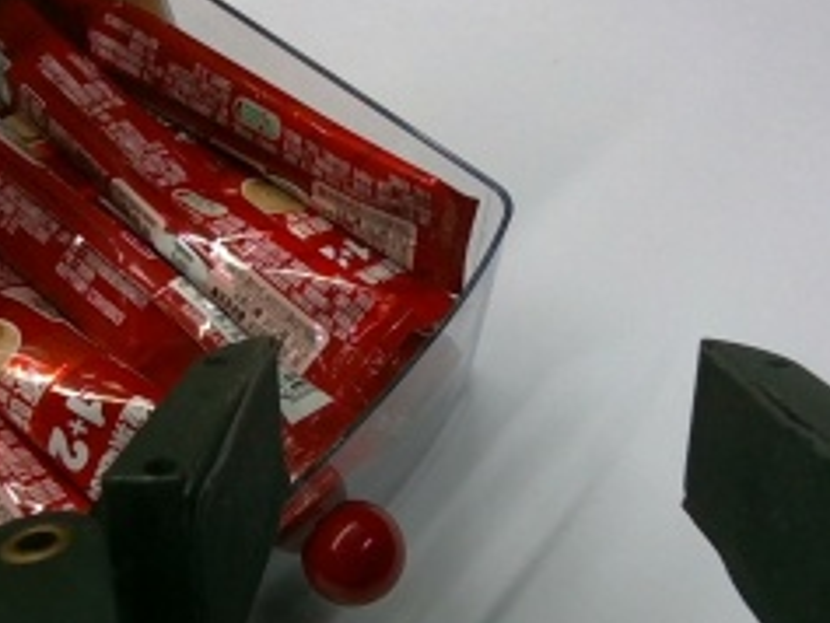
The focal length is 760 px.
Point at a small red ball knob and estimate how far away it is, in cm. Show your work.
Position in the image: (355, 551)
Opposite edges: (302, 553), (404, 553)
Size in the image = 404 − 302 = 102 px
Real size ≈ 1.7 cm
Depth = focal length × real size ÷ size in the image = 760 × 1.7 ÷ 102 = 12.7 cm
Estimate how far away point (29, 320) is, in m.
0.128
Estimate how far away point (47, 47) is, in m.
0.163
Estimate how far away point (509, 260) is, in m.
0.211
